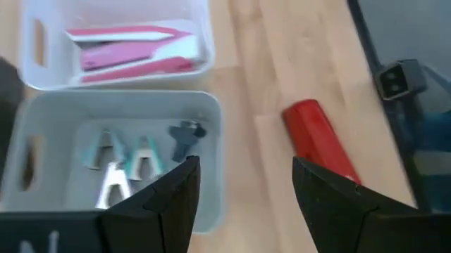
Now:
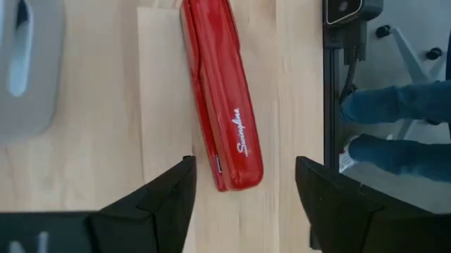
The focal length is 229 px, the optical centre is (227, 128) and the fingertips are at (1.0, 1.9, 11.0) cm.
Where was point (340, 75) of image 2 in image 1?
[406, 132]
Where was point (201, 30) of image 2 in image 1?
[310, 128]
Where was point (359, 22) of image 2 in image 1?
[412, 96]
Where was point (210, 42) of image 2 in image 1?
[317, 136]
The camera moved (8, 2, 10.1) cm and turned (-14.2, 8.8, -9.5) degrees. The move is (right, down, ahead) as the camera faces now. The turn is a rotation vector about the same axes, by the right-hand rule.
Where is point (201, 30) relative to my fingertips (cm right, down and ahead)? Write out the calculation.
In image 1: (310, 128)
Lens distortion: small
Corrected for the turn = (310, 128) rotated by (14.2, -8.8, 9.5) degrees = (277, 82)
Shift in x = 277 - 201 = 76 px
Pixels from centre = 277 - 227 = 50 px
Depth = (focal length · move right - pixels from centre · move ahead) / shift = (229 · 8 - 50 · 10.1) / 76 = (1832 - 505) / 76 = 1327 / 76 = 17.5 cm
Right of the camera = (x - centre x) · depth / focal length = (201 - 227) · 17.5 / 229 = -2.0 cm
Down from the camera = (y - centre y) · depth / focal length = (30 - 128) · 17.5 / 229 = -7.5 cm
Offset = (right, down, depth) - fingertips = (-2.0, -7.5, 17.5) - (1.0, 1.9, 11.0) = (-3.0, -9.4, 6.5) cm
Would the fingertips close on that exact spot? no
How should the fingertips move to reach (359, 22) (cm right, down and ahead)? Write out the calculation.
In image 1: (412, 96)
Lens distortion: small
Corrected for the turn = (412, 96) rotated by (14.2, -8.8, 9.5) degrees = (374, 69)
Shift in y = 69 - 22 = 47 px
Pixels from centre = 69 - 128 = -59 px
Depth = (focal length · move down - pixels from centre · move ahead) / shift = (229 · 2 - (-59) · 10.1) / 47 = (458 - (-595.9)) / 47 = 1053.9 / 47 = 22.4 cm
Right of the camera ≈ 13.2 cm
Down from the camera ≈ -10.6 cm
Offset = (right, down, depth) - fingertips = (13.2, -10.6, 22.4) - (1.0, 1.9, 11.0) = (12.2, -12.5, 11.4) cm
Would the fingertips close on that exact spot? no
